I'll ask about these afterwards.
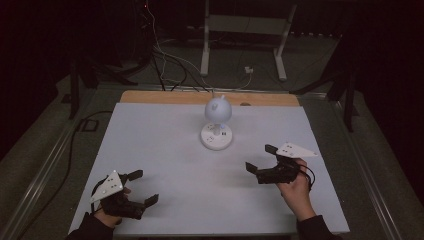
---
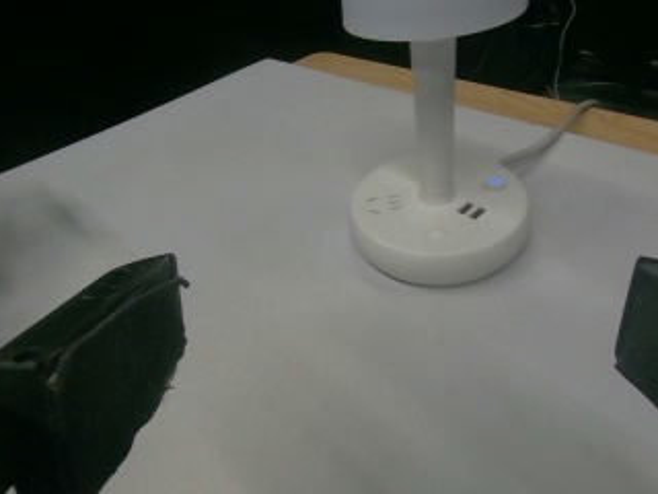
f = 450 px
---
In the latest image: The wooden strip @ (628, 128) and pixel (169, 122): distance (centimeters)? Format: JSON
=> {"answer_cm": 47.8}
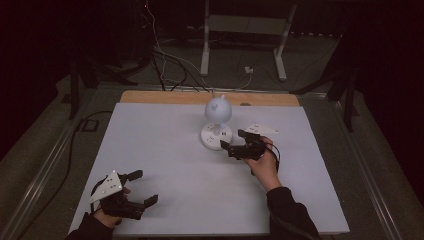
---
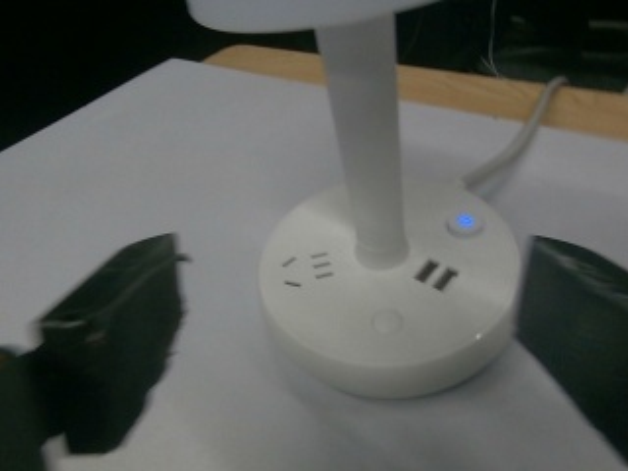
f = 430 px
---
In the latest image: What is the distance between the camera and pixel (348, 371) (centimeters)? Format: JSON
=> {"answer_cm": 16.1}
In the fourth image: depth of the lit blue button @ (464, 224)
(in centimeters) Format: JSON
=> {"answer_cm": 19.4}
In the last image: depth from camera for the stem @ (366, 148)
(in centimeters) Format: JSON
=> {"answer_cm": 14.7}
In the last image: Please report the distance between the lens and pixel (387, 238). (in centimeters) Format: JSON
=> {"answer_cm": 17.7}
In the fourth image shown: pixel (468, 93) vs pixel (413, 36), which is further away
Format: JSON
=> {"answer": "pixel (413, 36)"}
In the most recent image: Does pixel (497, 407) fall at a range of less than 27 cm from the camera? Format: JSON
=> {"answer": true}
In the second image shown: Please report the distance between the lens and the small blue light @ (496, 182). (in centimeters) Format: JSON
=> {"answer_cm": 29.0}
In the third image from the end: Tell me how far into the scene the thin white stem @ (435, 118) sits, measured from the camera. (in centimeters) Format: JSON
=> {"answer_cm": 24.7}
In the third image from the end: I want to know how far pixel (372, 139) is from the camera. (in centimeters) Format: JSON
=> {"answer_cm": 42.0}
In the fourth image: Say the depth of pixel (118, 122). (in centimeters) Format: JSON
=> {"answer_cm": 40.9}
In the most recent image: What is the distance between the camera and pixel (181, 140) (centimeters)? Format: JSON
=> {"answer_cm": 36.3}
